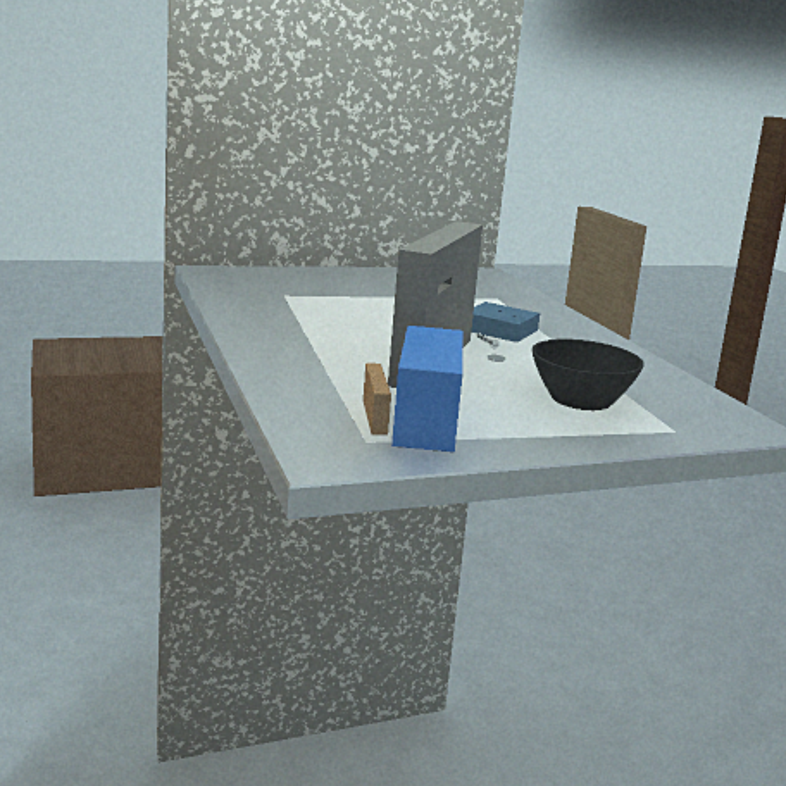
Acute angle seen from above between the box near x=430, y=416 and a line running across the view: 86°
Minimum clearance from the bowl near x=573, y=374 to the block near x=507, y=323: 14.4 centimeters
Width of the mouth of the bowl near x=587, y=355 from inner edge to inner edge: 11.1 centimeters
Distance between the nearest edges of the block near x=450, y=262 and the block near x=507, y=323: 3.5 centimeters
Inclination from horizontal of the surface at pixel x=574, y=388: 61°
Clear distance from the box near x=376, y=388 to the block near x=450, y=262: 4.8 centimeters
